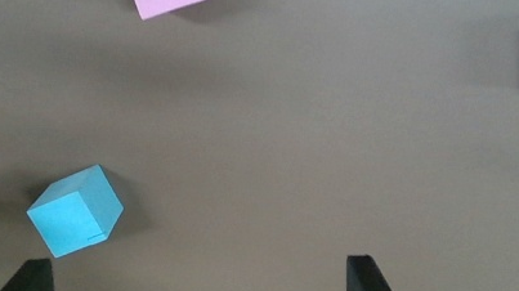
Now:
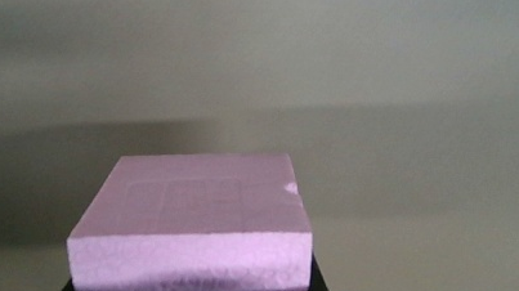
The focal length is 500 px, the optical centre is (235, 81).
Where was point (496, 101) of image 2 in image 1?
[252, 21]
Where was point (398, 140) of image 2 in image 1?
[195, 28]
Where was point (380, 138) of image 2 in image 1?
[186, 24]
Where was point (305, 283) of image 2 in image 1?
on the gripper
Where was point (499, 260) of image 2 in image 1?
[242, 116]
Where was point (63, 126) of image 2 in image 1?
out of view
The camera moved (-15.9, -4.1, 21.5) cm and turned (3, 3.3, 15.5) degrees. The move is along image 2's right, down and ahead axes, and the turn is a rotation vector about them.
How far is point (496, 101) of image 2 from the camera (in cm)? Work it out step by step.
Match in image 1: (252, 21)
Lens distortion: small
Corrected for the turn = (252, 21) rotated by (-3, -3.3, -15.5) degrees = (210, 49)
Parallax in x = 210 - 496 = -286 px
Pixels from centre = 210 - 235 = -25 px
Depth = (focal length · move right - pixels from centre · move ahead) / parallax = (500 · (-15.9) - (-25) · 21.5) / (-286) = (-7950 - (-537.5)) / (-286) = -7412.5 / (-286) = 25.9 cm
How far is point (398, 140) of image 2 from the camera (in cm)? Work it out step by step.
Match in image 1: (195, 28)
Lens distortion: small
Corrected for the turn = (195, 28) rotated by (-3, -3.3, -15.5) degrees = (157, 70)
Parallax in x = 157 - 398 = -241 px
Pixels from centre = 157 - 235 = -78 px
Depth = (focal length · move right - pixels from centre · move ahead) / parallax = (500 · (-15.9) - (-78) · 21.5) / (-241) = (-7950 - (-1677)) / (-241) = -6273 / (-241) = 26.0 cm
